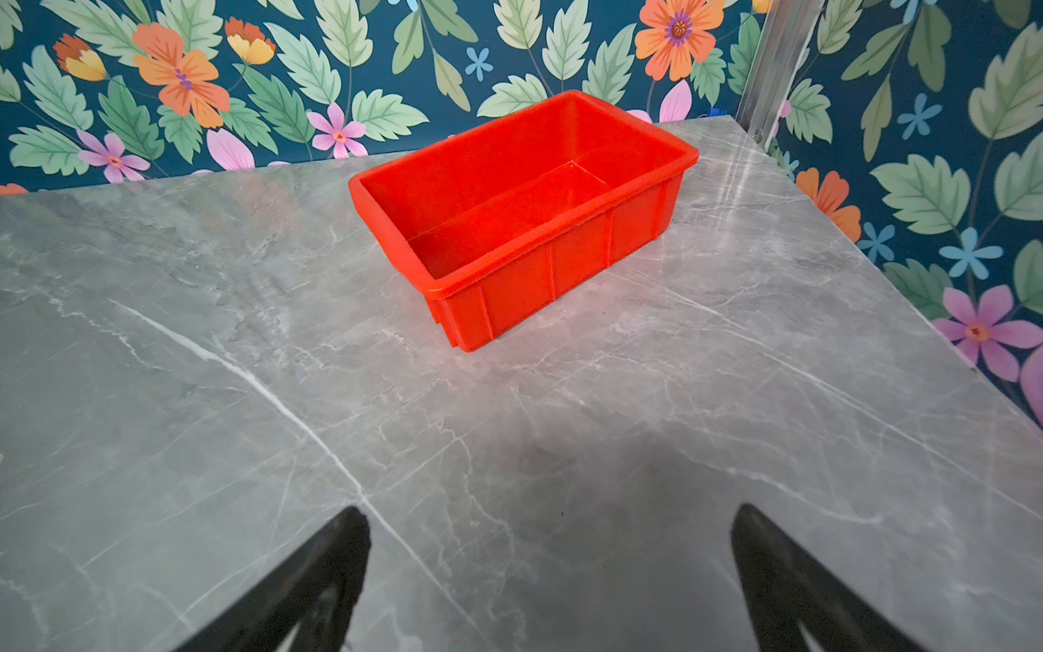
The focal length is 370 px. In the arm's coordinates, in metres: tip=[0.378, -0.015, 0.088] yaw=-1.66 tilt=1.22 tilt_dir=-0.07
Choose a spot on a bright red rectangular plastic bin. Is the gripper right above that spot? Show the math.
Bright red rectangular plastic bin: at (516, 207)
Spot straight below the gripper: (553, 581)
Gap right in the picture ≈ -0.023 m
Gap up in the picture ≈ 0.244 m
Picture right, in the arm's axes = (cos(yaw), sin(yaw)) = (cos(-1.66), sin(-1.66)) = (-0.089, -0.996)
Picture up, in the arm's axes = (-sin(yaw), cos(yaw)) = (0.996, -0.089)
Move = gap right * picture right + gap up * picture up = -0.023 * (-0.089, -0.996) + 0.244 * (0.996, -0.089) = (0.245, 0.001) m
Goal = tip + move = (0.378, -0.015) + (0.245, 0.001) = (0.623, -0.014) m
Distance to move = sqrt(0.245^2 + 0.001^2) = 0.245 m
Lined up (within 0.02 m)? 0.245 >= 0.02, so no
